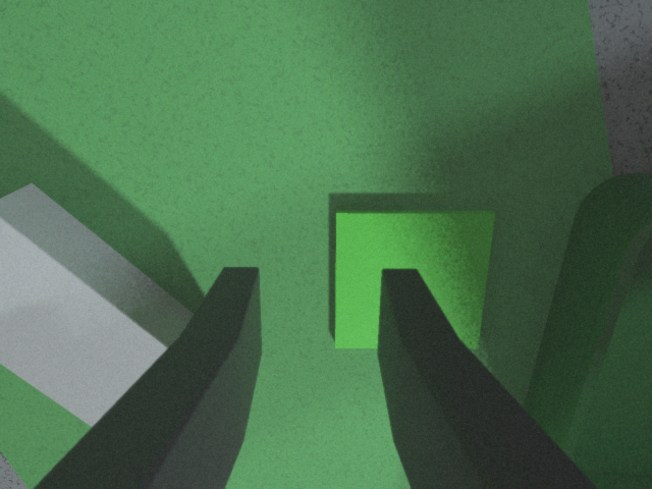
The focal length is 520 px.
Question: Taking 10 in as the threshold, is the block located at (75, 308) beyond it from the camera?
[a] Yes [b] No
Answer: b

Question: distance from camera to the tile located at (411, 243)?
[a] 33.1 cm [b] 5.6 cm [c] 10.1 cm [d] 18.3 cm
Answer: d

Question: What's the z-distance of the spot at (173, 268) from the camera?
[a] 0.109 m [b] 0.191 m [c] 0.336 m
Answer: b

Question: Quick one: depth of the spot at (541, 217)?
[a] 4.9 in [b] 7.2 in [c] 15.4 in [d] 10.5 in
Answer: b

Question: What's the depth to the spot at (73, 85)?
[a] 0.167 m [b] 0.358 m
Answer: a

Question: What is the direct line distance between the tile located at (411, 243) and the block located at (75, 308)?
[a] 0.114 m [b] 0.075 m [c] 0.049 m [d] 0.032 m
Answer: a

